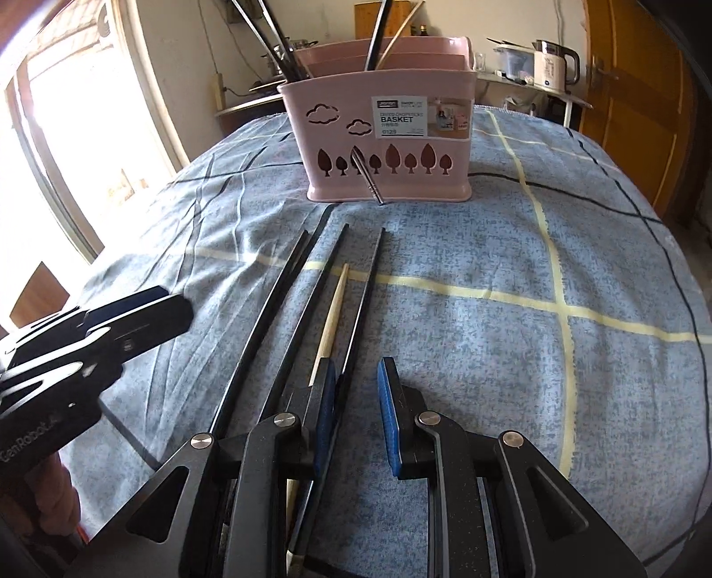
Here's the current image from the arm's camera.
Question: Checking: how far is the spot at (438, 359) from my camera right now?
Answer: I'd say 12.5 cm.

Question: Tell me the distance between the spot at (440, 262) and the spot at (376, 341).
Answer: Close to 6.6 cm.

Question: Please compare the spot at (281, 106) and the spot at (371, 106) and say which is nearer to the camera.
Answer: I'd say the spot at (371, 106).

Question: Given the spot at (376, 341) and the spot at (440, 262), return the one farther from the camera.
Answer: That would be the spot at (440, 262).

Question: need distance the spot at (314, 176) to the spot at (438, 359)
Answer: Roughly 17.9 cm.

